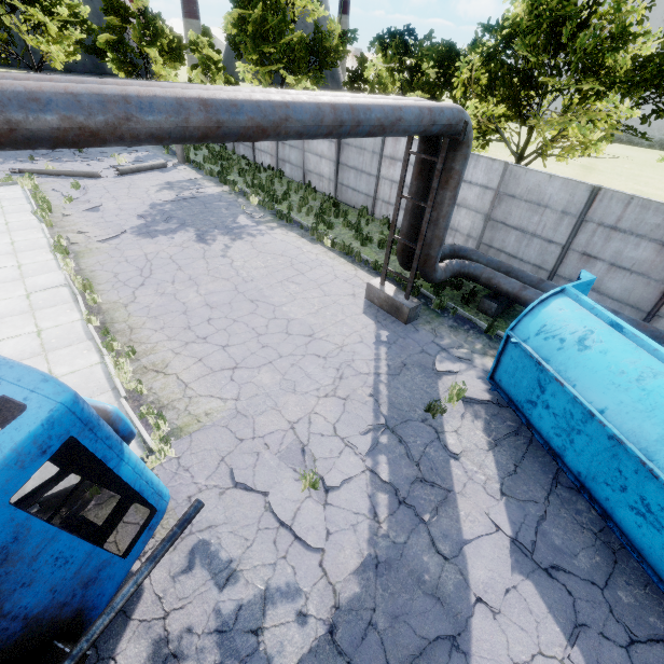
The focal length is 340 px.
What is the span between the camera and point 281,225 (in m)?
15.3

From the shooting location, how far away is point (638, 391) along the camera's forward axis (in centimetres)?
492

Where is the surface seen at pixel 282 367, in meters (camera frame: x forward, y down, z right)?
(8.27, 0.84, -1.17)

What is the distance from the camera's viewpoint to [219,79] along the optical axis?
27.9 meters

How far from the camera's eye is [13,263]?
36.0 feet

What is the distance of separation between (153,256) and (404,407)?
10039 millimetres

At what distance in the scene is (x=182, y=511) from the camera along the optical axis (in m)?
5.49

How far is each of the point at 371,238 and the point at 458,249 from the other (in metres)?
3.98

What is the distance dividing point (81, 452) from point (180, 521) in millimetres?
2936

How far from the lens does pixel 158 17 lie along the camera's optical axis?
25.9m

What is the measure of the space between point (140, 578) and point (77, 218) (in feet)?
50.6

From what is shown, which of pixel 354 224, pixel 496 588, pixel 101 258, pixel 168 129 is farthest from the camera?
pixel 354 224

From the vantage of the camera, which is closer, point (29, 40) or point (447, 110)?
point (447, 110)

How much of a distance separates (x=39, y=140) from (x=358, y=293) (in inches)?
341

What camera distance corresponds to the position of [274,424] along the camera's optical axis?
22.8 ft

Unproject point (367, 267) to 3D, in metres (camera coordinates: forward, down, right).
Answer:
(12.79, -2.38, 1.31)

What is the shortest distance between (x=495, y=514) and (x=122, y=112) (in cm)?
768

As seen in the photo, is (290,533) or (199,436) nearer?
(290,533)

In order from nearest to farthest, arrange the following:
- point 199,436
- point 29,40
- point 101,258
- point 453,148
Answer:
point 199,436 → point 453,148 → point 101,258 → point 29,40

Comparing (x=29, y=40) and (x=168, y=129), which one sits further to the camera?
(x=29, y=40)

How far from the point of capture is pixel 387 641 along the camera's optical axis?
441 centimetres

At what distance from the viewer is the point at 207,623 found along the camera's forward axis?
4.43m

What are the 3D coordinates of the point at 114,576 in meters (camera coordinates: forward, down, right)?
(4.23, 2.98, -2.65)
